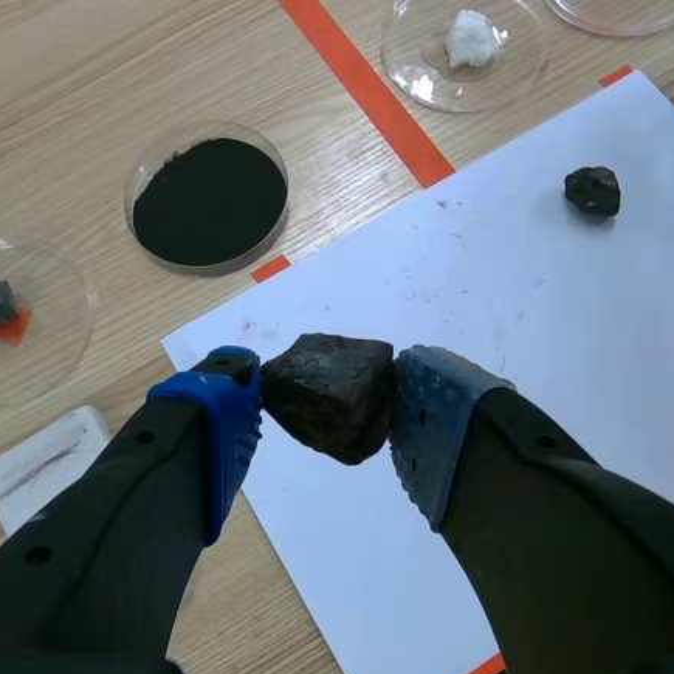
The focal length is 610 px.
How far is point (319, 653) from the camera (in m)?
0.26
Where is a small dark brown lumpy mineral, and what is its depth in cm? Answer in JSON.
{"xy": [591, 189], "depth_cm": 29.6}
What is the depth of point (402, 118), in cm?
33.6
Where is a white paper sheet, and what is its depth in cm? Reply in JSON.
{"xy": [626, 324], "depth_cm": 29.1}
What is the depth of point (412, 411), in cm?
13.7
